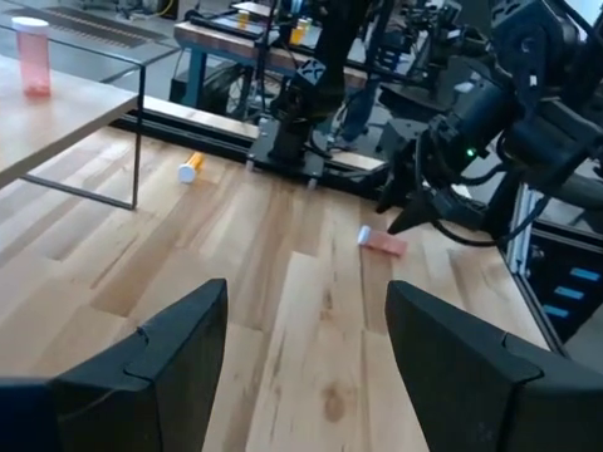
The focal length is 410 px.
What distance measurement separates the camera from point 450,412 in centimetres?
7.8

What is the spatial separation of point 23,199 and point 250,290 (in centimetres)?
29.4

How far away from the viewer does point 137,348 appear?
0.214ft

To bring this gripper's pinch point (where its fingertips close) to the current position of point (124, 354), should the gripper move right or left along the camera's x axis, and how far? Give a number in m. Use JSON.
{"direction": "left", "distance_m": 0.032}

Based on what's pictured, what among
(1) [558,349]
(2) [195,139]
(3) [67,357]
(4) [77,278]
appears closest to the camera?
(3) [67,357]

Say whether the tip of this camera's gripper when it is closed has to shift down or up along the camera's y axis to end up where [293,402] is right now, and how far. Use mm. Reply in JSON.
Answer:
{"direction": "down", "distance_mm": 127}

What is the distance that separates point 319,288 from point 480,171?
8.68 inches

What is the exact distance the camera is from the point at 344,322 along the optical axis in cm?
43.0

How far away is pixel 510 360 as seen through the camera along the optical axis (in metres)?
0.067

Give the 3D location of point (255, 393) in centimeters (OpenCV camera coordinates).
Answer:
(-3.8, 13.9, 33.3)

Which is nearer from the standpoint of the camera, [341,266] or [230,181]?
[341,266]

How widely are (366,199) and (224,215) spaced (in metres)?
0.257

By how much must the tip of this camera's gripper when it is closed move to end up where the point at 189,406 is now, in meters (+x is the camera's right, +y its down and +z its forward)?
(-0.024, 0.012, -0.039)

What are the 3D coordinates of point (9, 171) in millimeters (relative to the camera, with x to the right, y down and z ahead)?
(-195, -36, 258)

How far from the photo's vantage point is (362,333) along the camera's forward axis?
0.423 m

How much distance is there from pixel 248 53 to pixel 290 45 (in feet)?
0.602

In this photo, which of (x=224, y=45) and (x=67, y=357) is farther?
(x=224, y=45)

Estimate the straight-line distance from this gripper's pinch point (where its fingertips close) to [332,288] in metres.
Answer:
0.366

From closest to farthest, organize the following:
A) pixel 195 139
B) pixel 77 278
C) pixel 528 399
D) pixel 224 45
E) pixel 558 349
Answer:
pixel 528 399 < pixel 77 278 < pixel 558 349 < pixel 195 139 < pixel 224 45

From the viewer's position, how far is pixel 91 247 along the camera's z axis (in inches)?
16.62

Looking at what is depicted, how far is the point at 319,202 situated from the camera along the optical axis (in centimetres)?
63.4

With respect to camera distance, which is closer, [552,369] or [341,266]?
[552,369]

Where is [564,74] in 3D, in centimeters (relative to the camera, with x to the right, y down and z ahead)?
(25.9, -15.0, 41.5)

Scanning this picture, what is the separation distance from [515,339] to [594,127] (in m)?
0.430

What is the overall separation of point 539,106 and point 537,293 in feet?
1.390

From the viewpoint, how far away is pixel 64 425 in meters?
0.034

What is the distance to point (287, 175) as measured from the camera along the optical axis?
664mm
